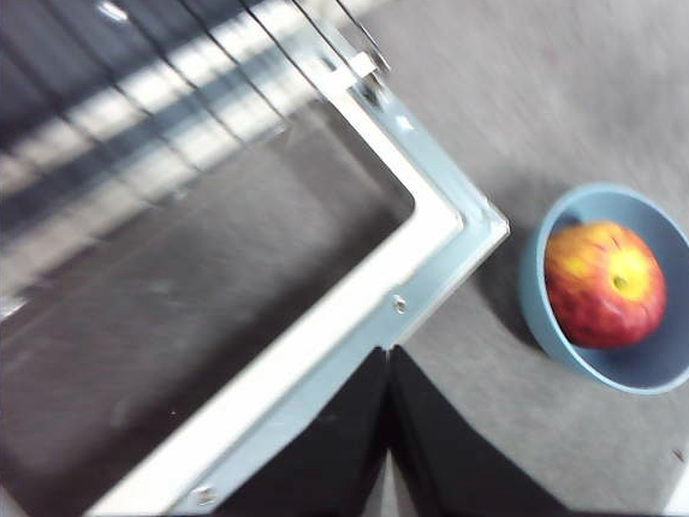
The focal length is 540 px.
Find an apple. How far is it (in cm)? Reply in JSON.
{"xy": [605, 283], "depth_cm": 30.3}
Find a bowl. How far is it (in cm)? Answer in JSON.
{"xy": [653, 366], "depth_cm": 32.8}
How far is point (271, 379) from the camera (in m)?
0.252
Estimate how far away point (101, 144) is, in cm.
27.3
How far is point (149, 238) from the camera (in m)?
0.289
